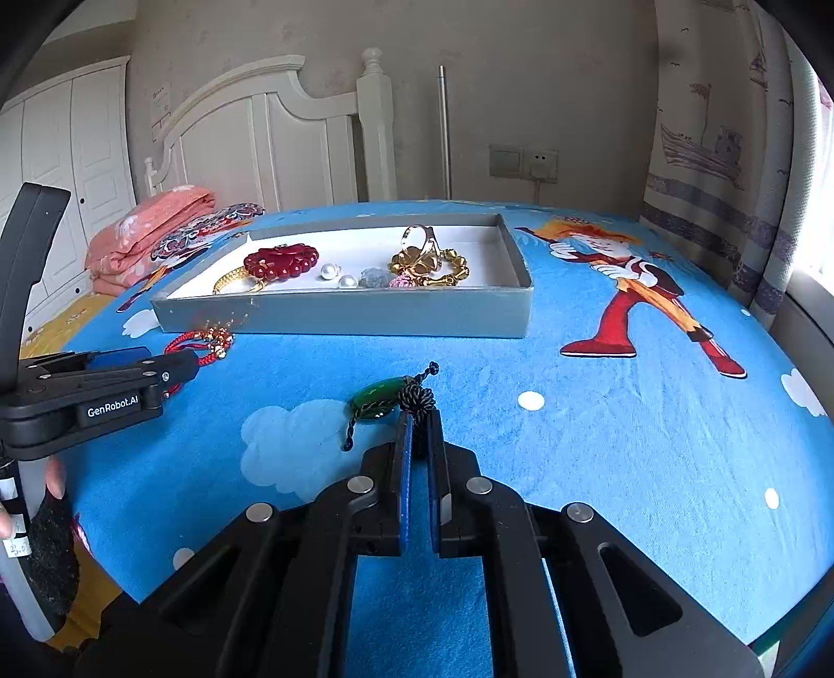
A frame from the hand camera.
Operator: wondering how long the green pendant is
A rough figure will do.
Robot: 1 inch.
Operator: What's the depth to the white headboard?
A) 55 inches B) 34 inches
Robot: B)
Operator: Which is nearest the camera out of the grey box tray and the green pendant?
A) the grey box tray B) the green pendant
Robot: B)
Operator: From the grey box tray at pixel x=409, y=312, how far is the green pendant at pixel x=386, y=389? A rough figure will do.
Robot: 2 inches.
